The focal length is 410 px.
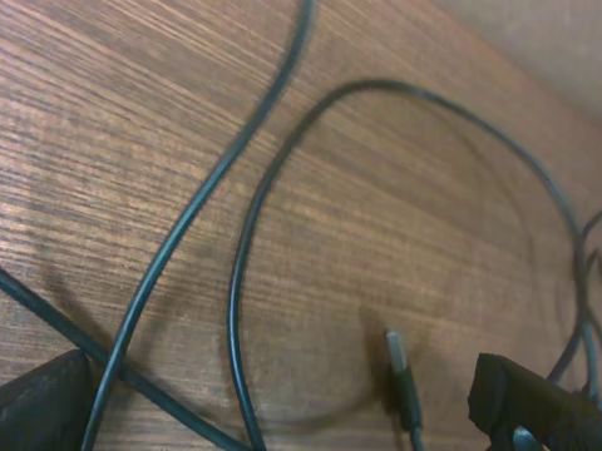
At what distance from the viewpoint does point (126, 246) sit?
0.110 metres

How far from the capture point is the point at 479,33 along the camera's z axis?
0.829ft

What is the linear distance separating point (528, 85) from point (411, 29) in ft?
0.372

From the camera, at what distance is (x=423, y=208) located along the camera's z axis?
184mm

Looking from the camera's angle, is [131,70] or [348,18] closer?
[131,70]

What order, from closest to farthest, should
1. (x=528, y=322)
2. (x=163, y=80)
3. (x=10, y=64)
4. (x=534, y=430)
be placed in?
(x=534, y=430)
(x=10, y=64)
(x=163, y=80)
(x=528, y=322)

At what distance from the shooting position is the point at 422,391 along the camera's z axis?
15.9 centimetres

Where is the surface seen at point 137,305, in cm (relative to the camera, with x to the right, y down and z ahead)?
(-4.3, 2.1, 10.6)

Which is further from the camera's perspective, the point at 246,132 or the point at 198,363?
the point at 246,132

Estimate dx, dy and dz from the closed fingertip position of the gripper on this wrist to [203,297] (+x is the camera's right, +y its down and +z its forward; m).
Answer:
(-0.025, -0.013, 0.024)

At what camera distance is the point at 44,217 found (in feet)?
0.330

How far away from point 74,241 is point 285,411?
7.9 centimetres

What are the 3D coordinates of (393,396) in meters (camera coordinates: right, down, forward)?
(0.034, 0.063, 0.151)

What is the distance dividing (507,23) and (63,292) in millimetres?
278

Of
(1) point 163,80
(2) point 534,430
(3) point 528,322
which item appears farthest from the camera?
(3) point 528,322

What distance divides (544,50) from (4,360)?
1.061ft

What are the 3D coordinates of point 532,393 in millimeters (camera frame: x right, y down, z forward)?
(42, 31, 76)

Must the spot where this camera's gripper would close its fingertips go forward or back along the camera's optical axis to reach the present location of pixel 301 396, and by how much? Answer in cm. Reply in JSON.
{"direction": "forward", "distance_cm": 3.5}

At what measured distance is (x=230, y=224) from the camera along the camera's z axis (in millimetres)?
129

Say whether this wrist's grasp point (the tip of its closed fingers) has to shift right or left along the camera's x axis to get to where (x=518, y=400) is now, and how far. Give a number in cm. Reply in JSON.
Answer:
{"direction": "right", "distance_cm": 4.6}

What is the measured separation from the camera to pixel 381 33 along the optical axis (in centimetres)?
19.8

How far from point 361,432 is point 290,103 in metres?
0.121

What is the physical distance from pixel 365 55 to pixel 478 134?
0.083 meters

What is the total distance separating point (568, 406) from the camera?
2.70 inches

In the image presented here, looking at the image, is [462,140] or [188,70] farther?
[462,140]

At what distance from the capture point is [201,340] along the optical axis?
0.381 feet

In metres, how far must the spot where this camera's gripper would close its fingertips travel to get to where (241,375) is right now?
0.028
